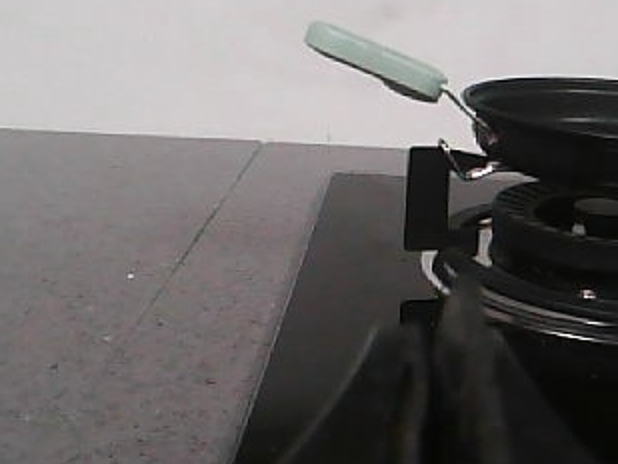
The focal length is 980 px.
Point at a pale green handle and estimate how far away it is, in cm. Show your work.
Pixel: (401, 73)
Opposite edges: (306, 33), (442, 90)
Size in the image = sqrt((442 - 306)**2 + (90 - 33)**2) = 147 px
Physical size ~ 6.1 cm
Distance = focal length * physical size / size in the image = 980 * 6.1 / 147 = 40.7 cm
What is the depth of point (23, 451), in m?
0.317
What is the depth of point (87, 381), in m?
0.363
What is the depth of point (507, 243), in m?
0.455
